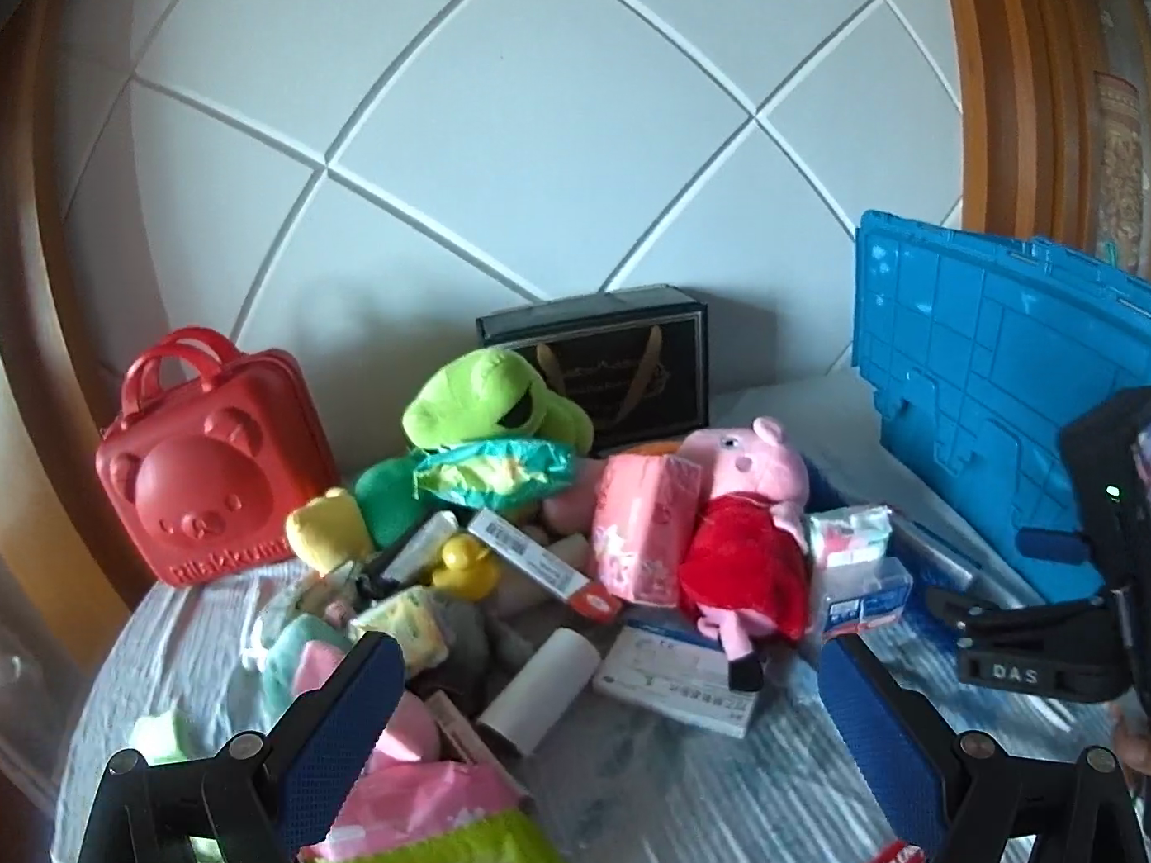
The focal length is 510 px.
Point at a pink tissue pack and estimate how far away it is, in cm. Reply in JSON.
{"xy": [647, 500], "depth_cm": 38.8}
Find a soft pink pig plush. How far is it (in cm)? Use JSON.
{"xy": [744, 571], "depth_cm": 36.1}
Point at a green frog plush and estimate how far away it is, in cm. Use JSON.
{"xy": [491, 391], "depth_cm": 42.2}
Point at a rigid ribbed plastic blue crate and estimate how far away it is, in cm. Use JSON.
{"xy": [987, 343], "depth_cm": 34.8}
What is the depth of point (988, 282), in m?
0.33
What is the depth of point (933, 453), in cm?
50.3
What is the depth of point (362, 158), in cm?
48.9
